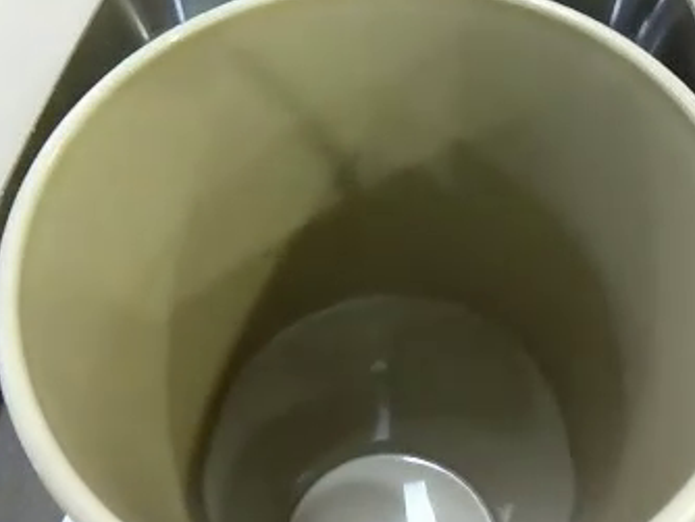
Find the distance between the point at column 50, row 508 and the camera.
222mm
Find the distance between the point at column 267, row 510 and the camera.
166mm
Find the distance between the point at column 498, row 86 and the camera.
121mm
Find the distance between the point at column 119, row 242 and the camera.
112mm
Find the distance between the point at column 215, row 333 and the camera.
146mm
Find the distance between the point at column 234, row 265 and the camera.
141mm
